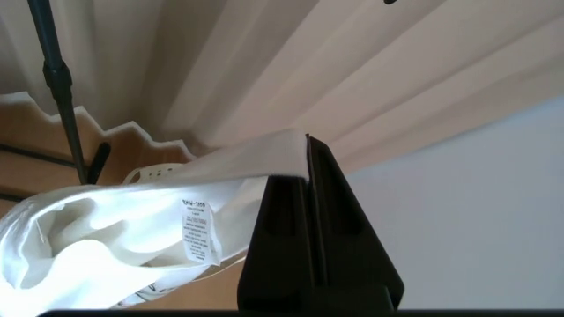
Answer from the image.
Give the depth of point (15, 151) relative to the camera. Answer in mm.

970 mm

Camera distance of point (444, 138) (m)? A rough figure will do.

0.90 m

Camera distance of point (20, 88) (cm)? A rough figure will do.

98 cm

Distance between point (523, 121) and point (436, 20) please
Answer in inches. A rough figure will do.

18 in

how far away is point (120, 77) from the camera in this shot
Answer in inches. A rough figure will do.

34 in

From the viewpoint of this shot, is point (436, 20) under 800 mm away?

yes

